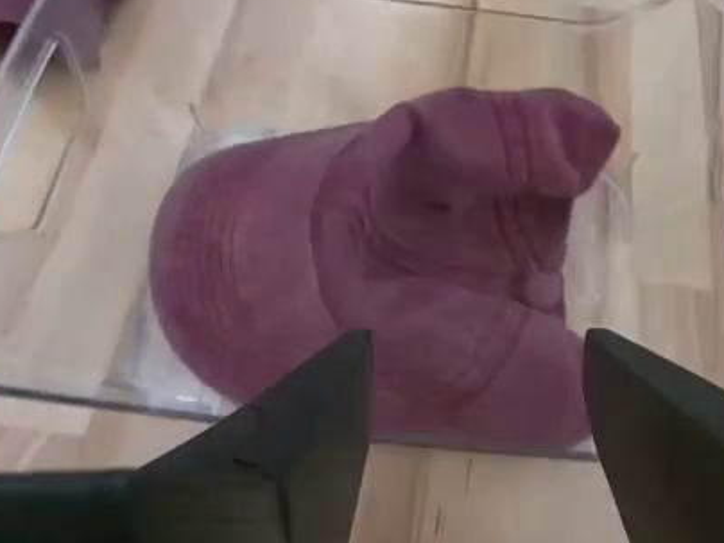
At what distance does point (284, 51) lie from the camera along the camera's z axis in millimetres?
333

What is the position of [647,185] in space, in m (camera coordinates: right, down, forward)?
(0.153, -0.046, 0.294)

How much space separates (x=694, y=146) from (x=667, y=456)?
28.6 cm

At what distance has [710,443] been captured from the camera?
6.4cm

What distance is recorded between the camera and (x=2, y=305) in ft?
0.921

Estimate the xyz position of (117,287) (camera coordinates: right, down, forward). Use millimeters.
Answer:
(-111, 7, 282)

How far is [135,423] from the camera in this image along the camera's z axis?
25.9cm

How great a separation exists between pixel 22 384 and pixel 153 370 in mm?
54

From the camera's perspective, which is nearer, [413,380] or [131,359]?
[413,380]

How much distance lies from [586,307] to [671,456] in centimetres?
21.0

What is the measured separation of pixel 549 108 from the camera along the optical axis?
22.9 cm

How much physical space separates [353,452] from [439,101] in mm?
166

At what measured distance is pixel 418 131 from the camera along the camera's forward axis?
218 millimetres

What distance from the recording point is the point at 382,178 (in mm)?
216

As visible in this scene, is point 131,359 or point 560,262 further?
point 131,359

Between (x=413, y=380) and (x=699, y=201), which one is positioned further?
(x=699, y=201)

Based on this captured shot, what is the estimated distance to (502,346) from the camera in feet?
0.638

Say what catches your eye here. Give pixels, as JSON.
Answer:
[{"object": "maroon hat", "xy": [400, 269]}]
